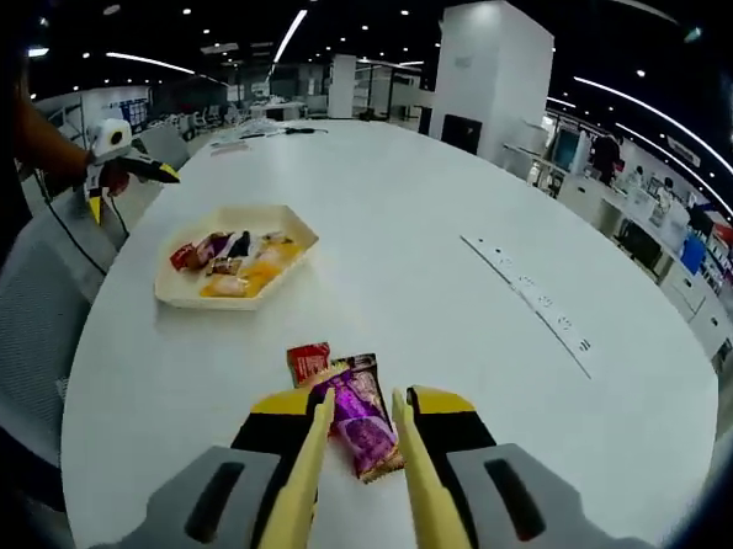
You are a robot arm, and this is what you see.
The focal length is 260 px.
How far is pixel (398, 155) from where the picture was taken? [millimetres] 803 millimetres
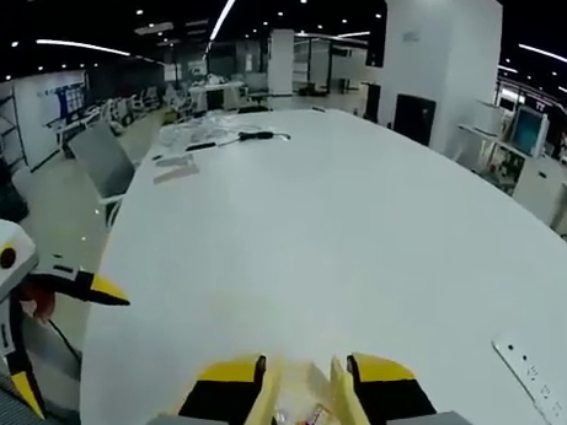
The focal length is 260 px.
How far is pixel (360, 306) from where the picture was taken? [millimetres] 336 millimetres
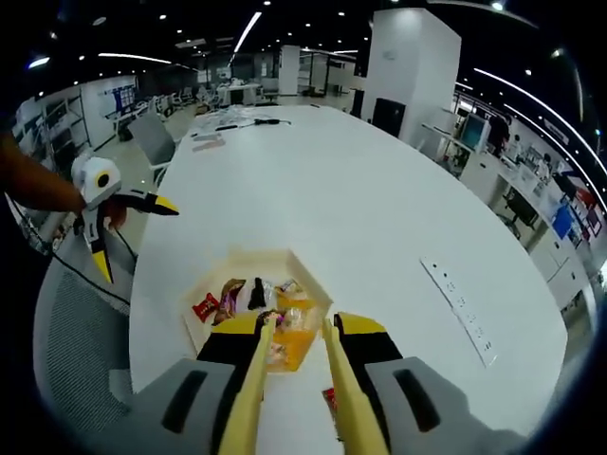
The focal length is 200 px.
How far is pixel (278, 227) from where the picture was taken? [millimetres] 415 millimetres
